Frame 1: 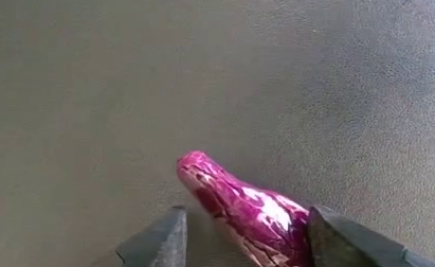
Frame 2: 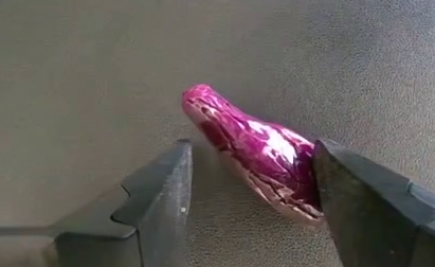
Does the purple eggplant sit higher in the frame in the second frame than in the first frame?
Yes.
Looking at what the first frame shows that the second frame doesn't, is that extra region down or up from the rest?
Up.
